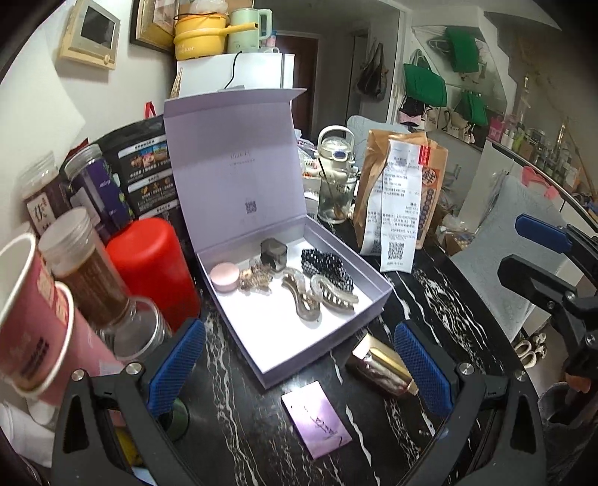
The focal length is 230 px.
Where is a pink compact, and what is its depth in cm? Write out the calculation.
Location: (224, 277)
Edges: (211, 282), (240, 273)
Size in the image = √((240 − 211)² + (282 − 273)²) = 30 px
Real size ≈ 4.9 cm
Depth = focal length × real size / size in the image = 230 × 4.9 / 30 = 37.6 cm
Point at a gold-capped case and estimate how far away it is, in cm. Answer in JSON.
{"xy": [385, 368], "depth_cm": 23.7}
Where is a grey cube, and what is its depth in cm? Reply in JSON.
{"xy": [274, 251], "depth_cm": 37.6}
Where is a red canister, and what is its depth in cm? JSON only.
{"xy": [151, 269], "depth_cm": 21.0}
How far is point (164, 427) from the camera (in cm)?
15.0
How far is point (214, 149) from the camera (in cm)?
31.0
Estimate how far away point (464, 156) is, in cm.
160.9
